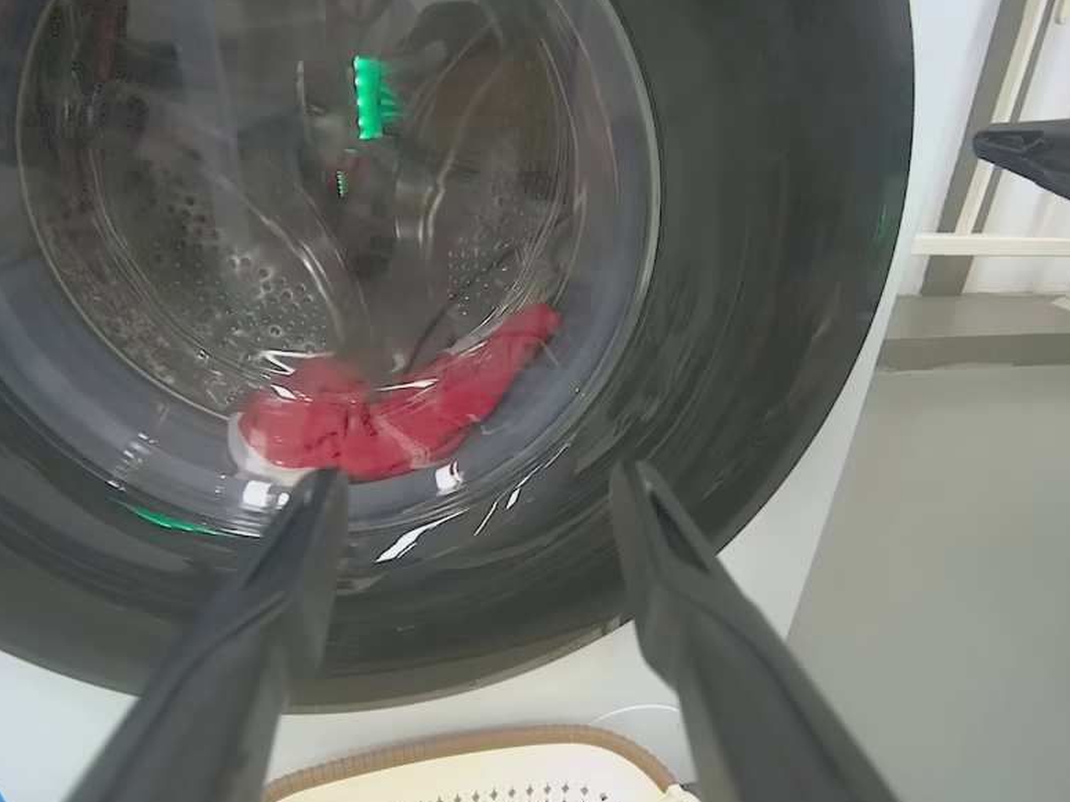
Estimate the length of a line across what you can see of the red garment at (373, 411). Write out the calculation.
Real size ~ 16.2 cm
Edge pixels: (244, 443), (512, 378)
Apparent size = sqrt((512 - 244)**2 + (443 - 378)**2) = 276 px
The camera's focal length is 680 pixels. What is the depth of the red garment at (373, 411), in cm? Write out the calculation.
Distance from the camera = focal length * real size / apparent size = 680 * 16.2 / 276 = 39.9 cm
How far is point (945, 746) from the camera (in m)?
0.624
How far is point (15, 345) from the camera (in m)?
0.305
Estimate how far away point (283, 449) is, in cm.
39.1
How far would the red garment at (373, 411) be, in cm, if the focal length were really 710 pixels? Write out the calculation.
Distance from the camera = focal length * real size / apparent size = 710 * 16.2 / 276 = 41.7 cm
